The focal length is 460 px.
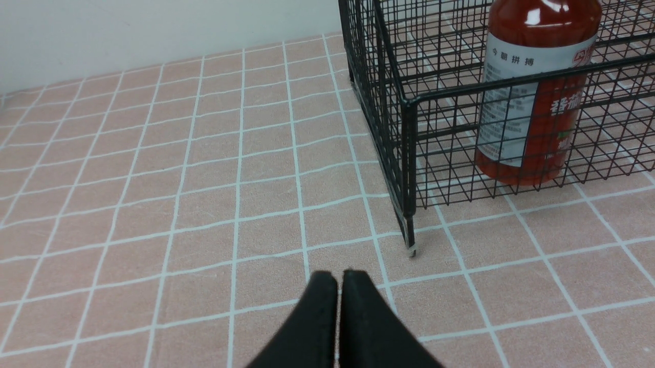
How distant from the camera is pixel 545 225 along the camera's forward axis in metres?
0.30

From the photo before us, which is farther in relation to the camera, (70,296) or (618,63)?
(70,296)

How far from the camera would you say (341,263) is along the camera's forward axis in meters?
0.30

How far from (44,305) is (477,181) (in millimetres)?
310

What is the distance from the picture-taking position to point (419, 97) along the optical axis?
0.713 feet

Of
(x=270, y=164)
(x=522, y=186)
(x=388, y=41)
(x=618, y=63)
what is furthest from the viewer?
(x=270, y=164)

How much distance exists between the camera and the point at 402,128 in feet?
0.76

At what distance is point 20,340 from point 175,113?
25.2 centimetres

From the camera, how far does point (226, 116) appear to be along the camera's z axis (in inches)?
17.83

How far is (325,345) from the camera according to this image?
0.08m

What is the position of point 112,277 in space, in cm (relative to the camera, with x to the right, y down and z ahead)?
(-14.8, 6.0, 31.7)

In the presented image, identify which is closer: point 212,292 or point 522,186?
point 212,292

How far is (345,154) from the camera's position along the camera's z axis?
0.38m

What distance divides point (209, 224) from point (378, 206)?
12.6 cm

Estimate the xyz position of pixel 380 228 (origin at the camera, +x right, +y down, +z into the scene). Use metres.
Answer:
(0.035, 0.027, 0.318)

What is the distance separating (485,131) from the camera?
278 millimetres

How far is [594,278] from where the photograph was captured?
268mm

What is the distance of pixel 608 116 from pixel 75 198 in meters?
0.44

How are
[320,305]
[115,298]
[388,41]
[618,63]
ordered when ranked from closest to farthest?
[320,305]
[618,63]
[388,41]
[115,298]

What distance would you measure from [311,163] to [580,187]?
19.8cm

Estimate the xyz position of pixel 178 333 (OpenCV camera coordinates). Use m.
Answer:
(-0.090, 0.086, 0.278)

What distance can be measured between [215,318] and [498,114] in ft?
0.67

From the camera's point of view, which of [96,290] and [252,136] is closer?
[96,290]
